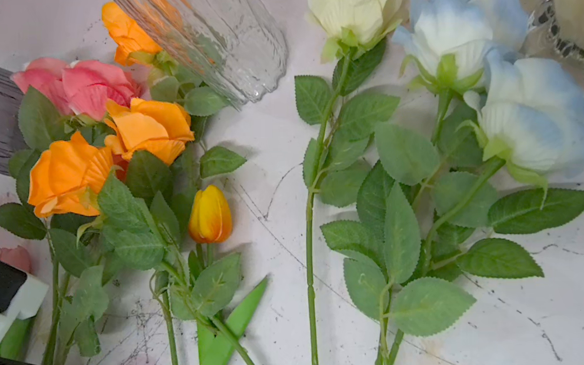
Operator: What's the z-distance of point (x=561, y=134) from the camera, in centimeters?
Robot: 20.8 cm
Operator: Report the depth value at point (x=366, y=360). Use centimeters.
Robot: 27.2 cm
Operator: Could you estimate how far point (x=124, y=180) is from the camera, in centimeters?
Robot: 35.2 cm
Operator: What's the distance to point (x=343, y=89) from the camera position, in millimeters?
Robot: 328 mm
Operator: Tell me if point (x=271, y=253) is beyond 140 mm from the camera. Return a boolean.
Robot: true
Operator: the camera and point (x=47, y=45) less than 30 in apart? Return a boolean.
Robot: true
